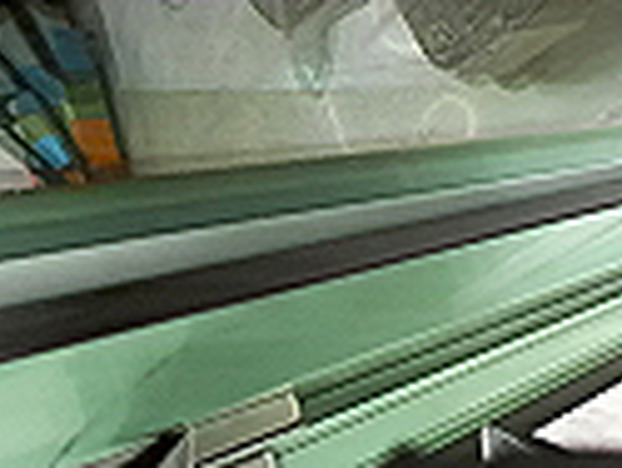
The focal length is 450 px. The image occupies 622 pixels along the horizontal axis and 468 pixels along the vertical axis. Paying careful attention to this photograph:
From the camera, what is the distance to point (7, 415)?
0.181 m

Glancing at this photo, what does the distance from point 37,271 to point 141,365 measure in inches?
2.33

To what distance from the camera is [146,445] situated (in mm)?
201

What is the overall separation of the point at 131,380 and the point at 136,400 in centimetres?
1.6

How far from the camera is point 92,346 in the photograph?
0.577ft

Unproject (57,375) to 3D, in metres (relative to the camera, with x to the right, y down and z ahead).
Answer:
(-0.104, 0.058, 0.177)

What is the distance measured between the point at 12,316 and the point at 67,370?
31 mm

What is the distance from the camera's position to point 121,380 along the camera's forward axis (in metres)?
0.194

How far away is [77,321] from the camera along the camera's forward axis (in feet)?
0.573

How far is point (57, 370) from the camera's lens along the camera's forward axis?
0.576ft

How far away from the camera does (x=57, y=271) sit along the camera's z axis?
17.9 centimetres

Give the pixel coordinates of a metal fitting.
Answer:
[246,425]

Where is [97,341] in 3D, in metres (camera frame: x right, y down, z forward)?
(-0.086, 0.043, 0.176)

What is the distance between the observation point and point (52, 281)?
0.582 ft
